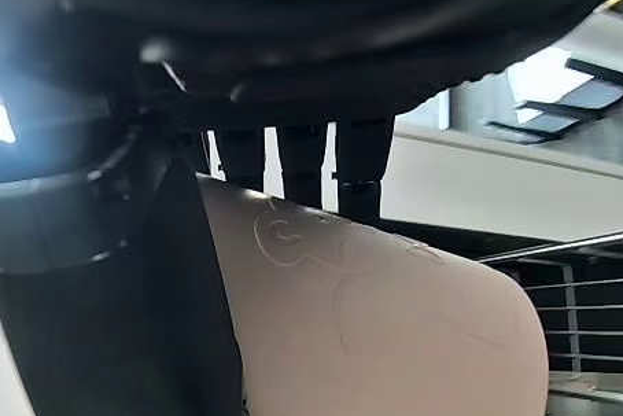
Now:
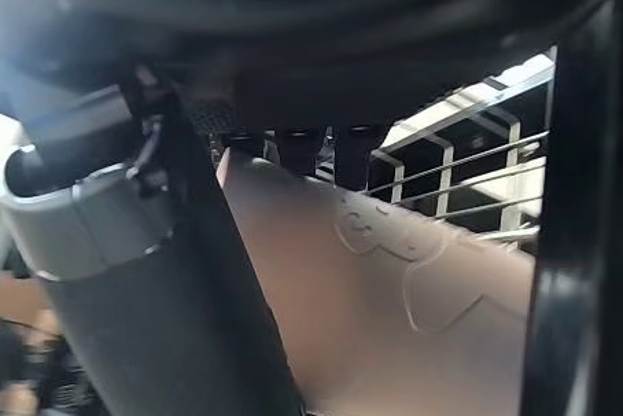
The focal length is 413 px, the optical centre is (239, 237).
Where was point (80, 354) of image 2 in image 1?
on the gripper
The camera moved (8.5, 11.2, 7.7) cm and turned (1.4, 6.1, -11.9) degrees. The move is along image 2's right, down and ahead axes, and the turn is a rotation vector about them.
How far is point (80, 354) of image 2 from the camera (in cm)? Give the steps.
Same point in image 1: it moves with the camera, so can't triangulate
Depth by eye ≈ 7.0 cm
